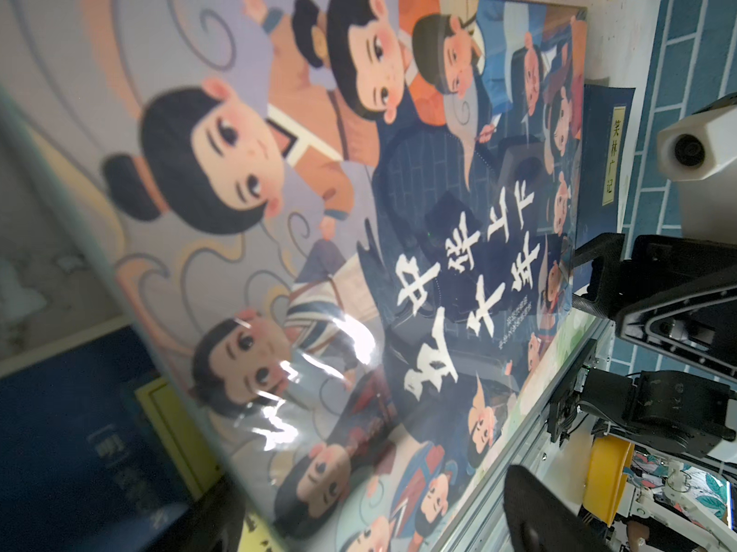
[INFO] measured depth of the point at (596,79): 31.4 centimeters.
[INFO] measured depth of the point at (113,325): 7.4 centimeters.
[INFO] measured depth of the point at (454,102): 10.7 centimeters.
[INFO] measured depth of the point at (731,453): 29.6 centimeters.
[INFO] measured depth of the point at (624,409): 37.2 centimeters.
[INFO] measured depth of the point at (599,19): 28.8 centimeters.
